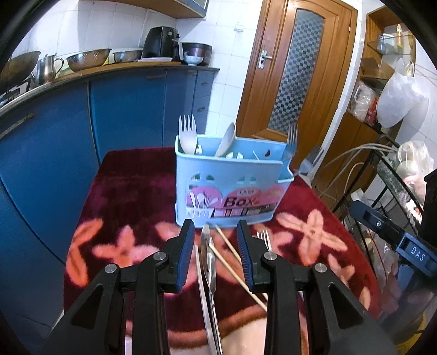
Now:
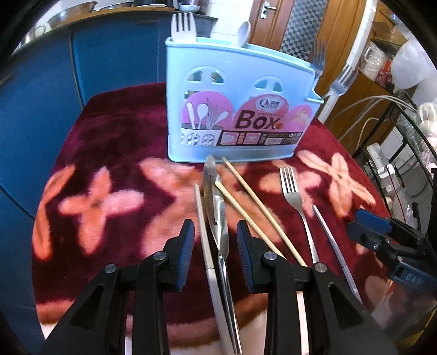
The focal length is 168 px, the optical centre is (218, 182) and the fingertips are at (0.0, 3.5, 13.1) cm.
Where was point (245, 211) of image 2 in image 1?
[228, 264]
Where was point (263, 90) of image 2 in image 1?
[242, 183]
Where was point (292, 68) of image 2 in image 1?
[263, 166]
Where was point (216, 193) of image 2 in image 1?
[209, 251]
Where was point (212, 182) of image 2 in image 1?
[206, 243]
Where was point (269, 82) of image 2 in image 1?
[247, 178]
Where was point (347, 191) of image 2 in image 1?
[317, 243]
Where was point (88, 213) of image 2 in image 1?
[118, 258]
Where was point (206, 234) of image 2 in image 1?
[201, 278]
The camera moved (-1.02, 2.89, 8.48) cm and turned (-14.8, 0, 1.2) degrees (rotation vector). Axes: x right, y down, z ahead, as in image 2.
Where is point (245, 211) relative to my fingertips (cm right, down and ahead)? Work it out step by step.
In image 1: (228, 264)
Lens distortion: too large to triangulate
Estimated depth ≈ 16.8 cm
Right of the camera = (x − centre x) × depth / focal length = (245 − 218) × 16.8 / 168 = 2.7 cm
Down from the camera = (y − centre y) × depth / focal length = (211 − 182) × 16.8 / 168 = 2.9 cm
From the fingertips = (right, down, depth) − fingertips = (2.7, 2.9, 16.8) − (0.0, 3.5, 13.1) = (2.7, -0.6, 3.7) cm
Between the fingers? no
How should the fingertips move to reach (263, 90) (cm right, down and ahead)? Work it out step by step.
In image 1: (242, 183)
Lens distortion: too large to triangulate
Estimated depth ≈ 13.8 cm
Right of the camera ≈ 4.3 cm
Down from the camera ≈ -8.6 cm
From the fingertips = (right, down, depth) − fingertips = (4.3, -8.6, 13.8) − (0.0, 3.5, 13.1) = (4.3, -12.1, 0.7) cm
Between the fingers? no
